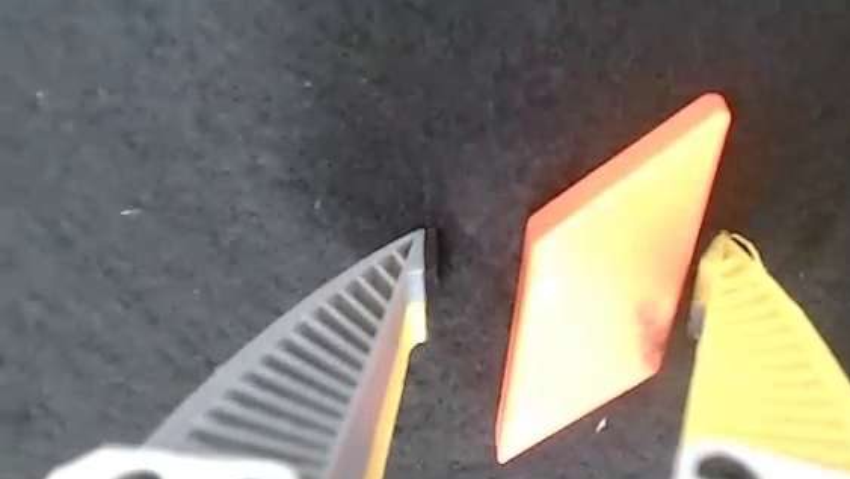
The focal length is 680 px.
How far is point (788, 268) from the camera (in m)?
0.12
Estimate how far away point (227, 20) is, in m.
0.10
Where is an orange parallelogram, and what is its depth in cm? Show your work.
Pixel: (609, 250)
Opposite edges: (525, 254), (679, 298)
Span in the image = √((679 - 525)² + (298 - 254)²) = 160 px
Real span ≈ 2.7 cm
Depth = focal length × real span / span in the image = 680 × 2.7 / 160 = 11.5 cm
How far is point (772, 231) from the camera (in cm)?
11.5
